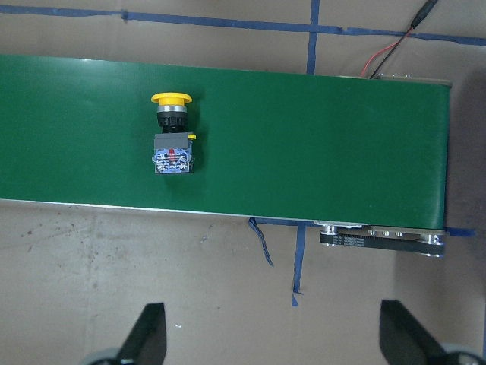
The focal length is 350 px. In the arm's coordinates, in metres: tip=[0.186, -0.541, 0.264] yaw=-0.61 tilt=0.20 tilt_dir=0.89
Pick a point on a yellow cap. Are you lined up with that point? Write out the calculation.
Yellow cap: pixel (164, 98)
Going straight down, the gripper lands at: (252, 250)
Error right in the picture: about -0.085 m
Error up in the picture: about 0.157 m
Picture right, in the arm's axes = (cos(yaw), sin(yaw)) = (cos(-0.61), sin(-0.61)) = (0.820, -0.573)
Picture up, in the arm's axes = (-sin(yaw), cos(yaw)) = (0.573, 0.820)
Move = error right * picture right + error up * picture up = -0.085 * (0.820, -0.573) + 0.157 * (0.573, 0.820) = (0.020, 0.177) m
Goal = tip + move = (0.186, -0.541) + (0.020, 0.177) = (0.206, -0.364) m
Length of the move = sqrt(0.020^2 + 0.177^2) = 0.178 m
Lined up (within 0.02 m)? 0.178 >= 0.02, so no
